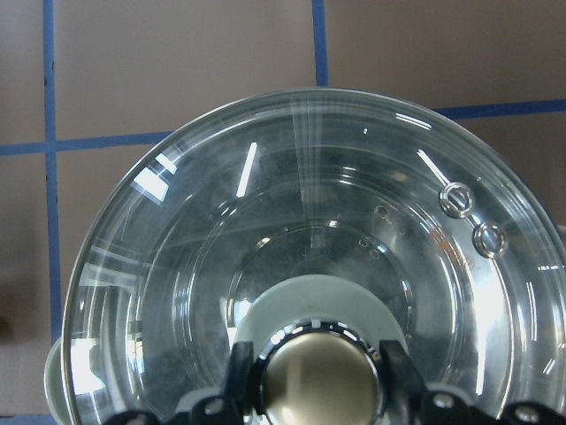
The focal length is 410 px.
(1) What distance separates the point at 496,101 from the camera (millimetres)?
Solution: 329 mm
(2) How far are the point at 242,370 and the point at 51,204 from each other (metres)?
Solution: 0.303 m
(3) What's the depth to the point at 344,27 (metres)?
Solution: 0.343 m
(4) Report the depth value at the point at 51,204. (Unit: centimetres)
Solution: 35.9 cm
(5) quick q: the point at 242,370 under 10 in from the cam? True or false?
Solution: true
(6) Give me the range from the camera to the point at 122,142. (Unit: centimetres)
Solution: 35.6 cm
